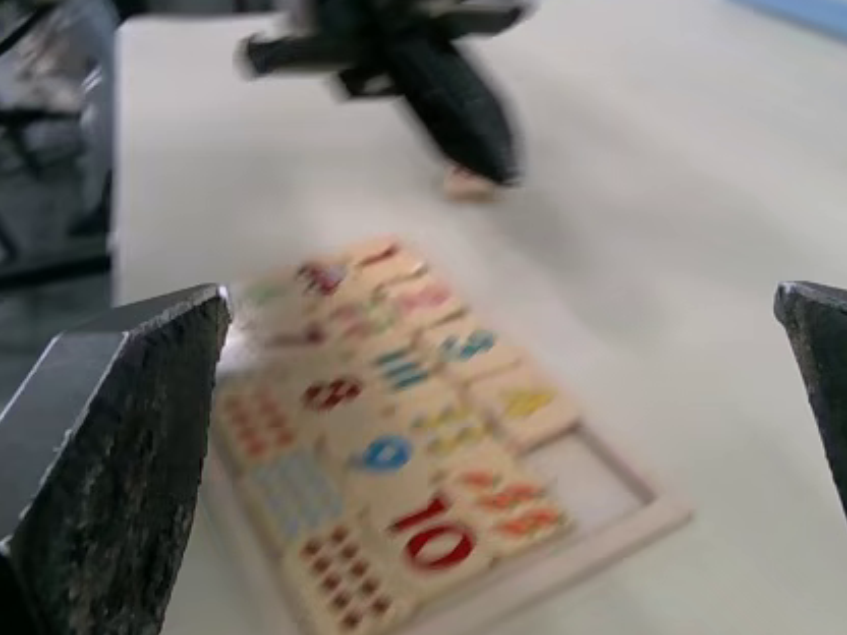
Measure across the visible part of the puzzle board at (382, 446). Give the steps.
Actual size: about 12.5 cm
Opposite edges: (225, 532), (537, 363)
Size in pixels = sqrt((537 - 225)^2 + (532 - 363)^2) = 355 px
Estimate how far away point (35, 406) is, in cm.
6.5
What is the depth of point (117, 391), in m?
0.069
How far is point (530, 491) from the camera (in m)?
0.248
